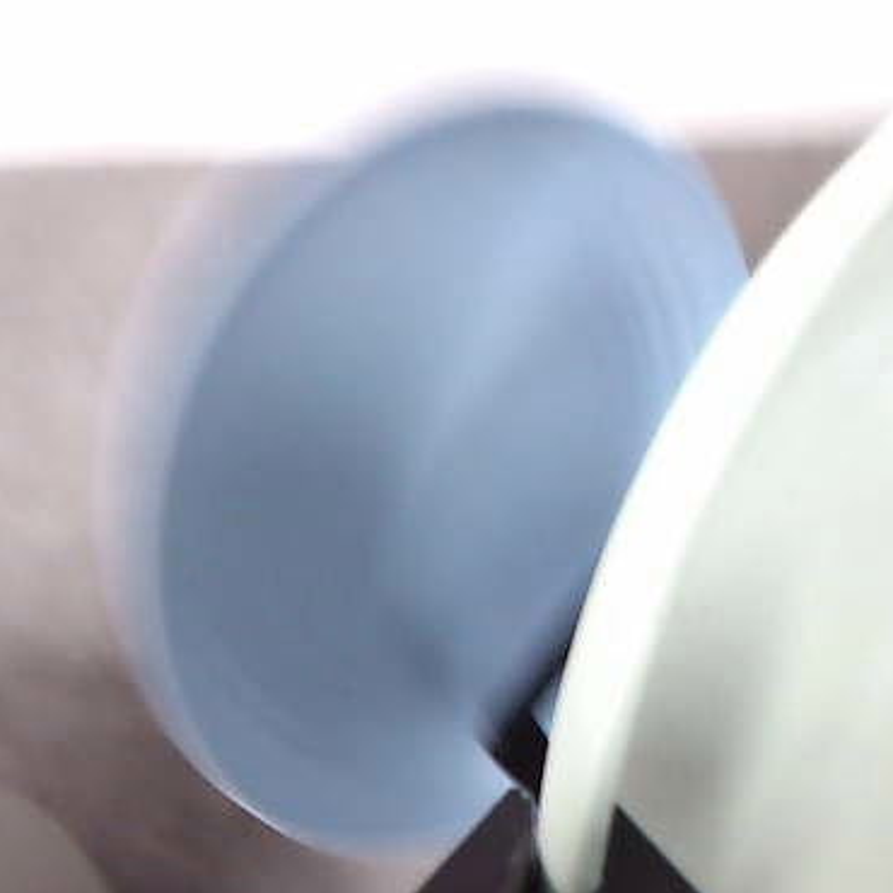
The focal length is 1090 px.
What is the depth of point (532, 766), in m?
0.306
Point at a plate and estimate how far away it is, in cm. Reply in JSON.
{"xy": [404, 372], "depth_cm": 28.6}
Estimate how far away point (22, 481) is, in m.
0.529
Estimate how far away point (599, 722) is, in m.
0.105
